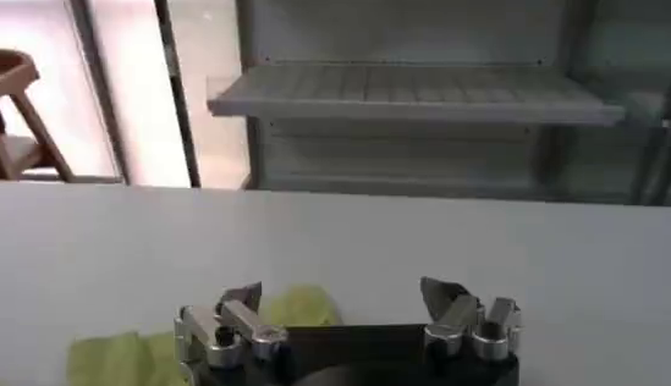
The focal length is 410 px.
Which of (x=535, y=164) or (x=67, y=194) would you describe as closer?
(x=67, y=194)

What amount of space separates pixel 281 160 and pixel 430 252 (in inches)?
42.69

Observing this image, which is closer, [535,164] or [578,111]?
[578,111]

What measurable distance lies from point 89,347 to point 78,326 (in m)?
0.025

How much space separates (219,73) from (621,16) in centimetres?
123.7

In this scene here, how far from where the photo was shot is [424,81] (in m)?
1.031

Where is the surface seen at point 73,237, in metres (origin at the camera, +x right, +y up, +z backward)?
(-0.219, -0.037, -0.335)

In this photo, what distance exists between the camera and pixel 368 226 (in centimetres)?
34.6

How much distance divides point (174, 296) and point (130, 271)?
1.94 inches

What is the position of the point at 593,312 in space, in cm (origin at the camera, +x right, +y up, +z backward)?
(16.5, -7.6, -25.5)

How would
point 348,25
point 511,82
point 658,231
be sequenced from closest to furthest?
point 658,231 < point 511,82 < point 348,25

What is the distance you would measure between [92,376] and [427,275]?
0.216 metres

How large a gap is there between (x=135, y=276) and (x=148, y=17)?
1455 millimetres

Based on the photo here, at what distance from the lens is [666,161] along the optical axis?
0.783m

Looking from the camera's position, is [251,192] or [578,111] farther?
[578,111]

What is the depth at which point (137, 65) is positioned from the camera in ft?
5.081

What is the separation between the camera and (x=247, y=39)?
1.222 meters

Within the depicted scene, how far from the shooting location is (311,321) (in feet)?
0.817

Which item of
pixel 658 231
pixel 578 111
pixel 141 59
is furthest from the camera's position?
pixel 141 59

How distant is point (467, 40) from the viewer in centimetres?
115.8

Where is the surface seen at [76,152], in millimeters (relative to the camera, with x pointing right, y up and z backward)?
(-1154, 181, -1791)

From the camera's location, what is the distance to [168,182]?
1779 millimetres

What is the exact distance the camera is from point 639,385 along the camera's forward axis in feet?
0.683
